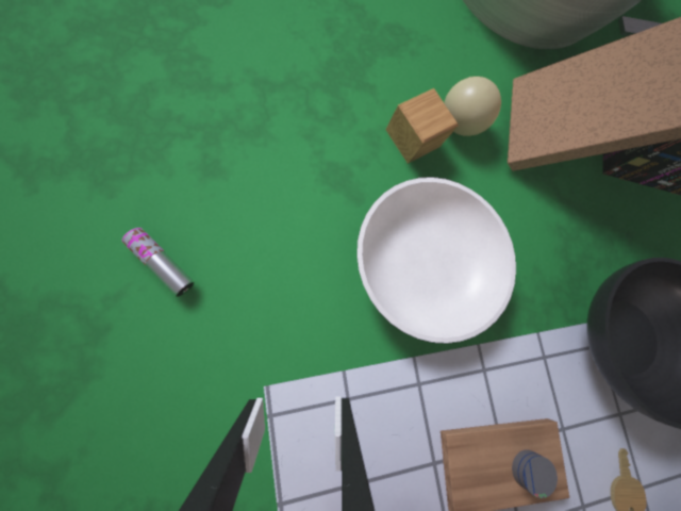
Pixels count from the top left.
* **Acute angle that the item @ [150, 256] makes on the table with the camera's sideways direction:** 44 deg
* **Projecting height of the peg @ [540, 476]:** 1.1 cm
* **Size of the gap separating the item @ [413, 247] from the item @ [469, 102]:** 5.1 cm
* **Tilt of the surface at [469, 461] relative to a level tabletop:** 0 deg
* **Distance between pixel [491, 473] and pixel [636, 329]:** 16.9 cm
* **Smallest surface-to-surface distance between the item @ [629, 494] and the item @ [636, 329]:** 3.4 cm
